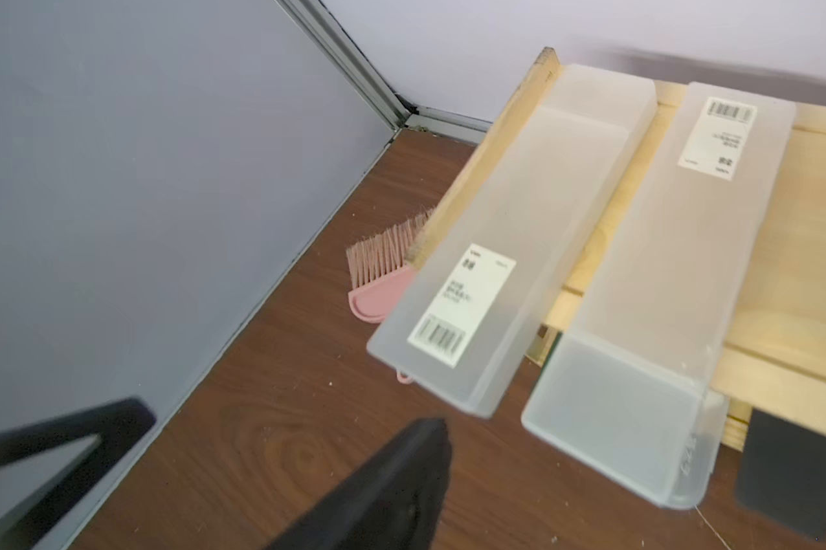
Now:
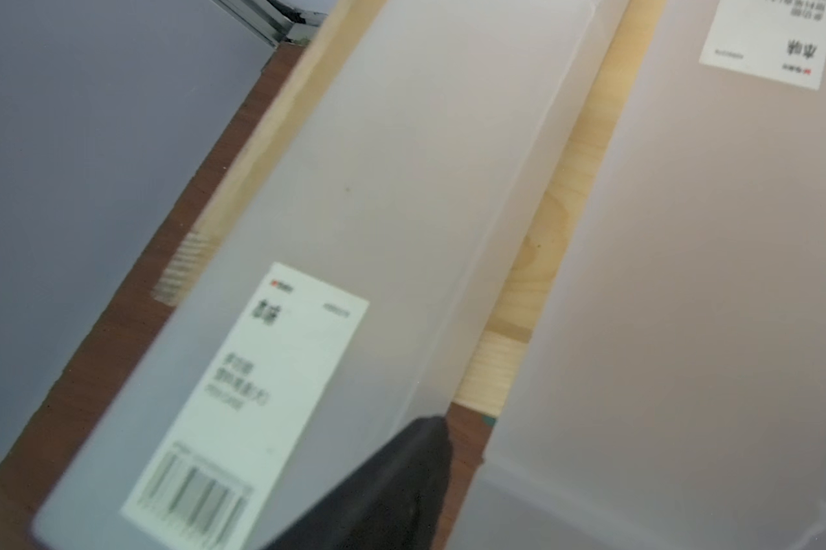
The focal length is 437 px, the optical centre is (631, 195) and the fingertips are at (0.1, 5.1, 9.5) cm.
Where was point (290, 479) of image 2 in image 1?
[481, 330]
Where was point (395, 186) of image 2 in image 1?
[527, 214]
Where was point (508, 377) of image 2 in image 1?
[569, 311]
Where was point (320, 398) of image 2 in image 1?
[494, 300]
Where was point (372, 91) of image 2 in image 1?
[517, 170]
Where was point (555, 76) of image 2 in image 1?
[606, 168]
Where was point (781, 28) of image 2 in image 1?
[717, 151]
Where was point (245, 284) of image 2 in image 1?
[458, 252]
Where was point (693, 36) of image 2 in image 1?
[675, 152]
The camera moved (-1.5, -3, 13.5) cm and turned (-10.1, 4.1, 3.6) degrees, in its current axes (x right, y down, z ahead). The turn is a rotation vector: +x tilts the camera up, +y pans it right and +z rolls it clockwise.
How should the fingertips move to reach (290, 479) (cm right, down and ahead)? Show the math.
Match in image 1: (481, 330)
Lens distortion: small
Without the rotation = (481, 330) rotated by (10.1, -4.1, -3.6) degrees = (458, 261)
Shift in y = 261 - 479 = -218 px
Pixels from centre = 261 - 195 = 66 px
Depth = (focal length * move down - pixels from centre * move ahead) / shift = (437 * (-3) - 66 * 13.5) / (-218) = (-1311 - 891) / (-218) = -2202 / (-218) = 10.1 cm
Right of the camera ≈ -8.0 cm
Down from the camera ≈ 6.2 cm
Offset = (right, down, depth) - fingertips = (-8.0, 6.2, 10.1) - (0.1, 5.1, 9.5) = (-8.1, 1.1, 0.6) cm
If I closed now, would that point be between the fingertips? no
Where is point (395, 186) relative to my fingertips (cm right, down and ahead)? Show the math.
Match in image 1: (527, 214)
Lens distortion: small
Without the rotation = (527, 214) rotated by (10.1, -4.1, -3.6) degrees = (491, 144)
Shift in x = 491 - 395 = 96 px
Pixels from centre = 491 - 631 = -140 px
Depth = (focal length * move right - pixels from centre * move ahead) / shift = (437 * (-1.5) - (-140) * 13.5) / 96 = (-655.5 - (-1890)) / 96 = 1234.5 / 96 = 12.9 cm
Right of the camera = (x - centre x) * depth / focal length = (395 - 631) * 12.9 / 437 = -7.0 cm
Down from the camera = (y - centre y) * depth / focal length = (186 - 195) * 12.9 / 437 = -0.3 cm
Offset = (right, down, depth) - fingertips = (-7.0, -0.3, 12.9) - (0.1, 5.1, 9.5) = (-7.1, -5.4, 3.4) cm
If I closed now, would that point be between the fingertips? no
